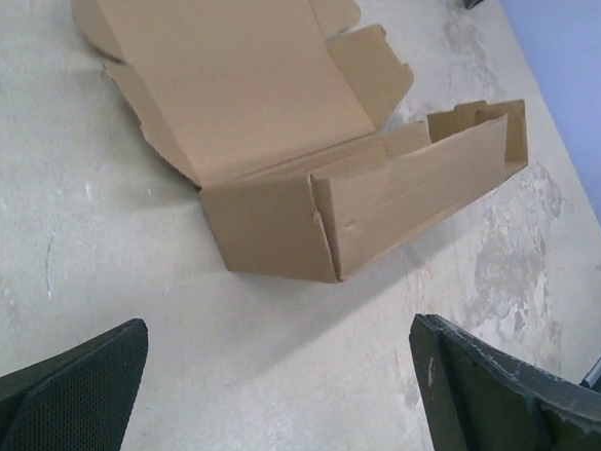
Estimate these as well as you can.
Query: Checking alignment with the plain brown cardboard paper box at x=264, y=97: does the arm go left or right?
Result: Left
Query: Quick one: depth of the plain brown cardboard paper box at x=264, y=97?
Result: 12.7 inches
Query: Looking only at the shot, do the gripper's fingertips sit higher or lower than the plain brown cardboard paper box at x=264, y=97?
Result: Lower
